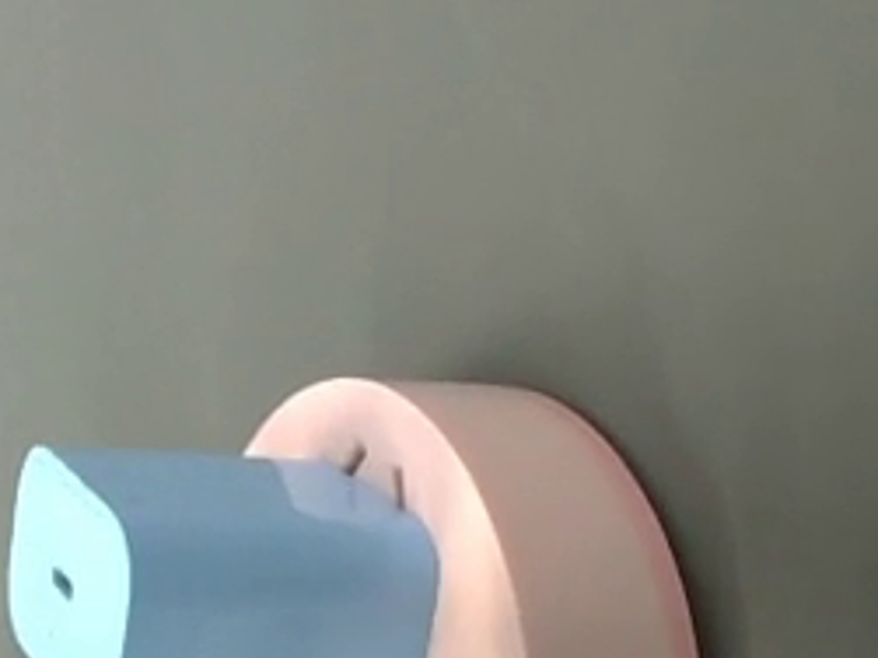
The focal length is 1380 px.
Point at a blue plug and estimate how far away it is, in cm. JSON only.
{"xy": [229, 582], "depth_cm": 16.3}
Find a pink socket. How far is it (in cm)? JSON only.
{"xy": [561, 540], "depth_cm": 17.5}
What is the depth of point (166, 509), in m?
0.163
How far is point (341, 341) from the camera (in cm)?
26.1
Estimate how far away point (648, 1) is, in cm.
19.3
